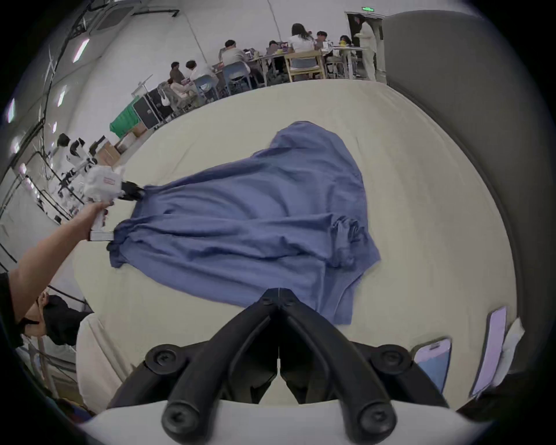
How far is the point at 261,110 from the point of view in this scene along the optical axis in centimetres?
57.9

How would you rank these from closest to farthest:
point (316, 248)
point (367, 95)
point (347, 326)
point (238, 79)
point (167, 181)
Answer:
point (347, 326) < point (316, 248) < point (167, 181) < point (367, 95) < point (238, 79)

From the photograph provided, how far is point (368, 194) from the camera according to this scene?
25.8cm

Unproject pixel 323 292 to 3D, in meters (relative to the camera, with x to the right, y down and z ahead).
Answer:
(0.058, 0.089, 0.195)

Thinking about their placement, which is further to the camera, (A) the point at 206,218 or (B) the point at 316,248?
(A) the point at 206,218

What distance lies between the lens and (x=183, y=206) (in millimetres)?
337

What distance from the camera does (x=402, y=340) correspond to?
0.136 meters

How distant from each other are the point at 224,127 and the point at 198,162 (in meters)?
0.226

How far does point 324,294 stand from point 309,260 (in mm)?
51

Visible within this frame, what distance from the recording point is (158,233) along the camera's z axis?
1.039 ft

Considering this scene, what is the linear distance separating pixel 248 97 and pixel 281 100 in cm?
31.6

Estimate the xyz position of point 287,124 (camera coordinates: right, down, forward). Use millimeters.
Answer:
(31, -306, 454)

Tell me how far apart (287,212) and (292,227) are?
0.032 m

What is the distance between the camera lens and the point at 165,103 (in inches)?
95.66

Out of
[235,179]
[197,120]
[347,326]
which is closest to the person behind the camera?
[347,326]

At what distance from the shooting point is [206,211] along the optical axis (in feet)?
1.034

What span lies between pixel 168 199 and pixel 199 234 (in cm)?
18.8

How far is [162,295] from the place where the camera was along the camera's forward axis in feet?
0.788

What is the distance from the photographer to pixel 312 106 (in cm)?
50.6

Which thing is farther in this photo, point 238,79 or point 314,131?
point 238,79

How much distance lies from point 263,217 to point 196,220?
0.450ft

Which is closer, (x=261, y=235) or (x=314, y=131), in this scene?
(x=261, y=235)

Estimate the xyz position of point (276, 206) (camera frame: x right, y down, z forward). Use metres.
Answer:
(-0.003, -0.028, 0.282)
